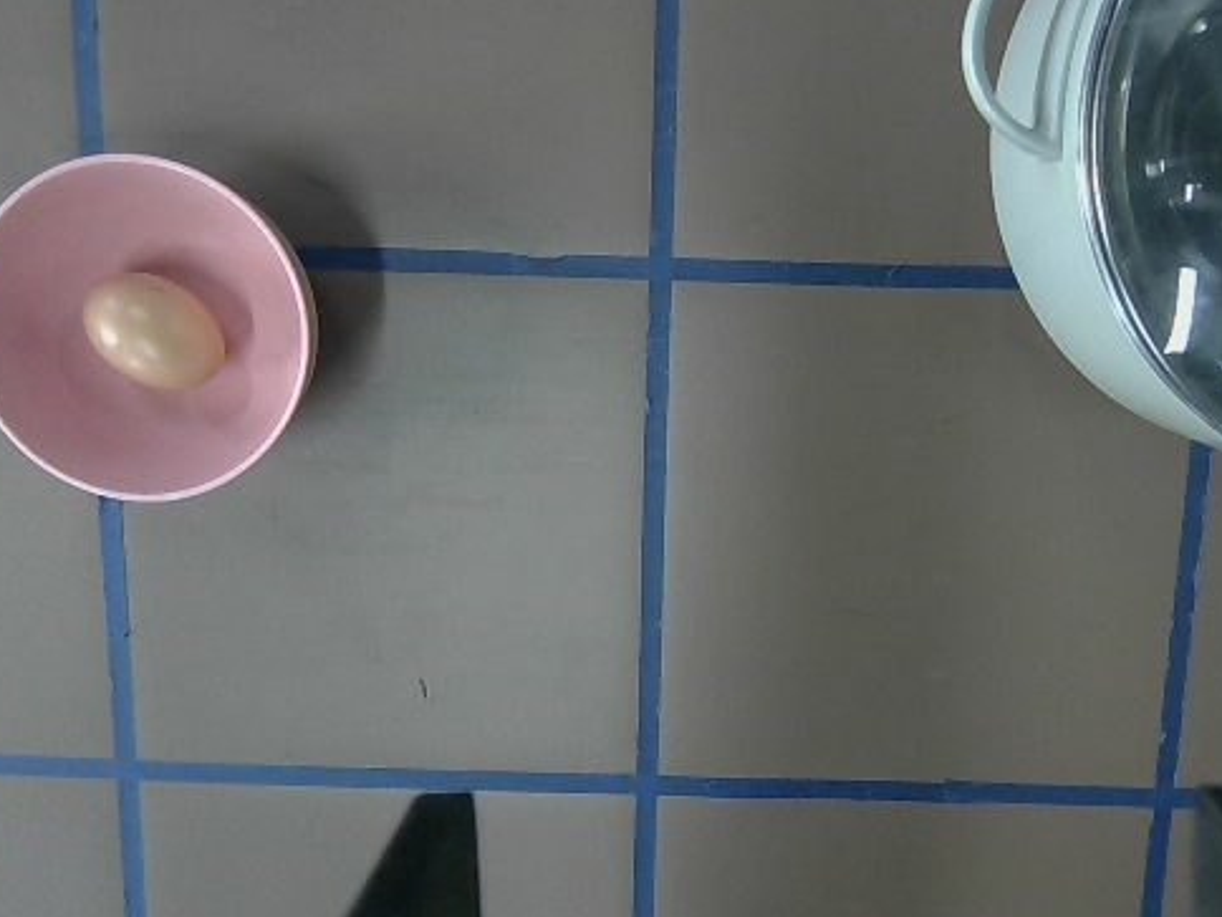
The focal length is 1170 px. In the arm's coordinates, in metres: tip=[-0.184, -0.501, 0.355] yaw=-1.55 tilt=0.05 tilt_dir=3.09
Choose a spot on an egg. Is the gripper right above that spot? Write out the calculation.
Egg: at (157, 329)
Going straight down, the gripper lands at: (767, 404)
Error right in the image: about -0.250 m
Error up in the image: about 0.039 m
Image right, in the arm's axes = (cos(yaw), sin(yaw)) = (cos(-1.55), sin(-1.55)) = (0.021, -1.000)
Image up, in the arm's axes = (-sin(yaw), cos(yaw)) = (1.000, 0.021)
Move = error right * image right + error up * image up = -0.250 * (0.021, -1.000) + 0.039 * (1.000, 0.021) = (0.034, 0.251) m
Goal = tip + move = (-0.184, -0.501) + (0.034, 0.251) = (-0.150, -0.250) m
Length of the move = sqrt(0.034^2 + 0.251^2) = 0.253 m
Lined up (within 0.02 m)? 0.253 >= 0.02, so no
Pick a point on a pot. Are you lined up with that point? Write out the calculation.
Pot: at (1051, 231)
Going straight down, the gripper lands at: (767, 404)
Error right in the image: about 0.098 m
Error up in the image: about 0.076 m
Image right, in the arm's axes = (cos(yaw), sin(yaw)) = (cos(-1.55), sin(-1.55)) = (0.021, -1.000)
Image up, in the arm's axes = (-sin(yaw), cos(yaw)) = (1.000, 0.021)
Move = error right * image right + error up * image up = 0.098 * (0.021, -1.000) + 0.076 * (1.000, 0.021) = (0.078, -0.096) m
Goal = tip + move = (-0.184, -0.501) + (0.078, -0.096) = (-0.106, -0.597) m
Length of the move = sqrt(0.078^2 + (-0.096)^2) = 0.124 m
Lined up (within 0.02 m)? 0.124 >= 0.02, so no
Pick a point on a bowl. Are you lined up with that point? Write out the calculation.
Bowl: at (74, 450)
Going straight down, the gripper lands at: (767, 404)
Error right in the image: about -0.278 m
Error up in the image: about -0.007 m
Image right, in the arm's axes = (cos(yaw), sin(yaw)) = (cos(-1.55), sin(-1.55)) = (0.021, -1.000)
Image up, in the arm's axes = (-sin(yaw), cos(yaw)) = (1.000, 0.021)
Move = error right * image right + error up * image up = -0.278 * (0.021, -1.000) + (-0.007) * (1.000, 0.021) = (-0.013, 0.278) m
Goal = tip + move = (-0.184, -0.501) + (-0.013, 0.278) = (-0.197, -0.223) m
Length of the move = sqrt((-0.013)^2 + 0.278^2) = 0.278 m
Lined up (within 0.02 m)? 0.278 >= 0.02, so no
